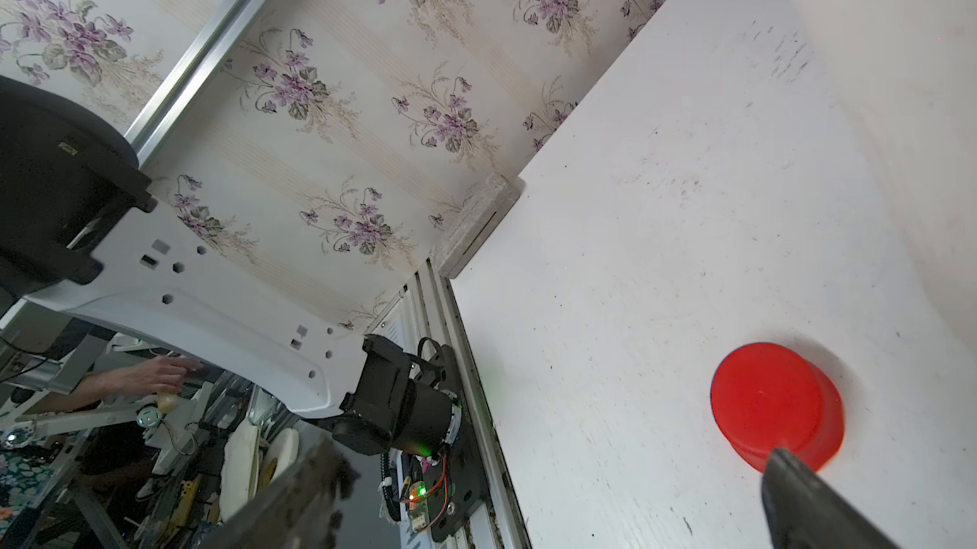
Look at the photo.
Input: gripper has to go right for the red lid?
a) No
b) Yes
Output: b
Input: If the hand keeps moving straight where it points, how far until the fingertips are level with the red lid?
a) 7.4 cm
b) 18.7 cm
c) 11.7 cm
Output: c
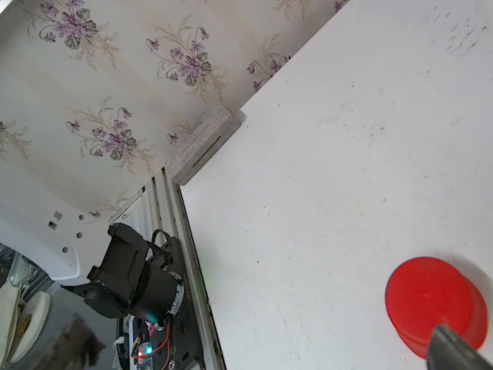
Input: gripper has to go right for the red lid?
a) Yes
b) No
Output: a
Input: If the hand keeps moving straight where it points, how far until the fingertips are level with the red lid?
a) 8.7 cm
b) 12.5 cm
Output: b
